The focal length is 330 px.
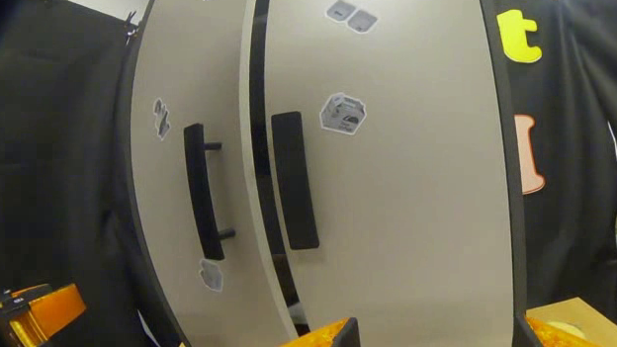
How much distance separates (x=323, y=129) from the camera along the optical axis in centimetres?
30.9

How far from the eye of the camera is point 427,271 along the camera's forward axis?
296 mm

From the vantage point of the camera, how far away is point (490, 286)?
11.21 inches

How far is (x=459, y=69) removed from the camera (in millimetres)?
283

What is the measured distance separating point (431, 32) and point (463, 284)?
31.7 centimetres

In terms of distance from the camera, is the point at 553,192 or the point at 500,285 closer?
the point at 500,285

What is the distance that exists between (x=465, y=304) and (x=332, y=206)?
0.195 metres

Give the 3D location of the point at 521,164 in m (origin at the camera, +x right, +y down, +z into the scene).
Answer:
(0.699, -0.043, 0.868)

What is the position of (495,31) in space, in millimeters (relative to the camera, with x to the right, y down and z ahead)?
(190, -190, 274)

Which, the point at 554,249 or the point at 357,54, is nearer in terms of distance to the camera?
the point at 357,54

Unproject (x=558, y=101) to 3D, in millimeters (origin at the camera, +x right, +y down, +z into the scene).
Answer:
(872, -328, 848)

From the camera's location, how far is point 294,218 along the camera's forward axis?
0.305 m

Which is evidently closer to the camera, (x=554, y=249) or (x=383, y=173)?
(x=383, y=173)

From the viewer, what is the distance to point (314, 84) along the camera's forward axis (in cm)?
31.0

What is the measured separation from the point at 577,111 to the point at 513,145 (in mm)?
925

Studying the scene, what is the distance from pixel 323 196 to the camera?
31.1cm

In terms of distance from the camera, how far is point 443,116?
0.946ft

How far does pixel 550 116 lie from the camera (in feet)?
2.802

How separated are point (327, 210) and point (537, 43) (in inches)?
45.83

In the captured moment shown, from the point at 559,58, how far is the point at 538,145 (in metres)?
0.441

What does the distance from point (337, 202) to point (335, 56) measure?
0.548 feet
